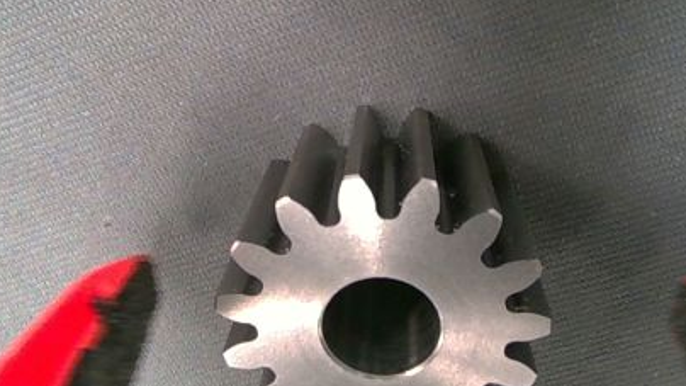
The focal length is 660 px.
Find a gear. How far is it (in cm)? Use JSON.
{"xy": [387, 232], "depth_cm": 7.5}
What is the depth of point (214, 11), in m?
0.092
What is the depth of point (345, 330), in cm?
8.7
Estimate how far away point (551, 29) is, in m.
0.091
